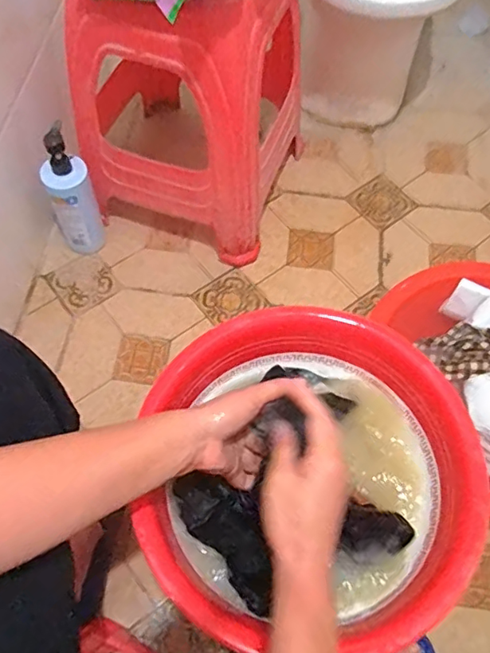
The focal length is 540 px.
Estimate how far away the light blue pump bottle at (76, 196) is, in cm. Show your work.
Edge pixels: (49, 129), (96, 252)
Actual size ~ 24.8 cm
Size in the image = sqrt((96 - 49)**2 + (252 - 129)**2) = 132 px
Depth = focal length * actual size / size in the image = 540 * 24.8 / 132 = 101.5 cm
